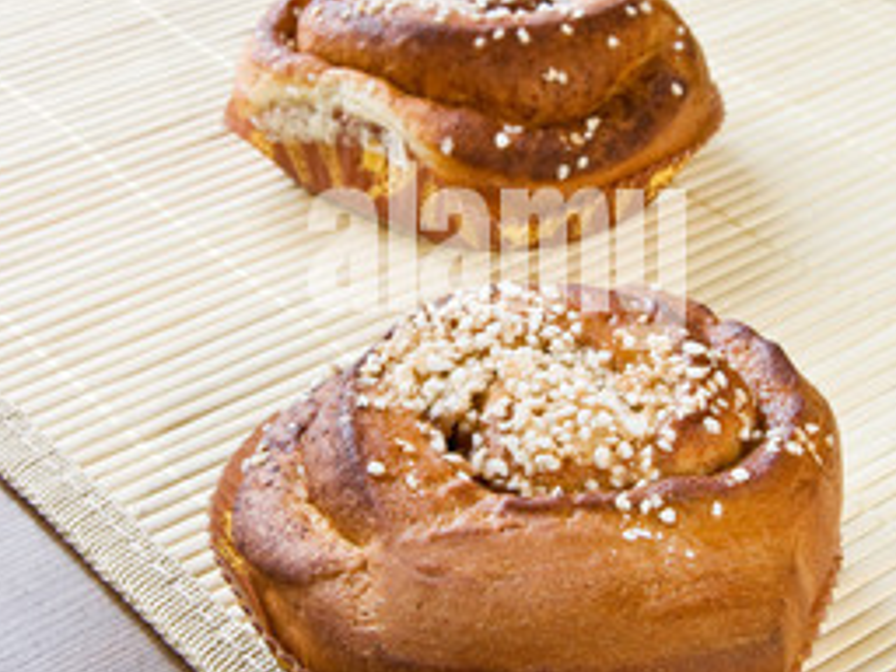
Pixel x=418, y=113 is at a depth of 58.7 centimeters.
The depth at the golden brown bun located at x=544, y=533 is 45.7 centimeters.
The straight-line distance between the golden brown bun located at x=544, y=533 and pixel x=743, y=288 is 14.3 centimeters.
The estimated depth of pixel x=743, y=288 from the camera is 58.7 centimeters.
Relative to the camera, pixel x=89, y=96 sits at a depth of 64.5 centimeters.
The depth at pixel x=124, y=271 is 58.7 centimeters.
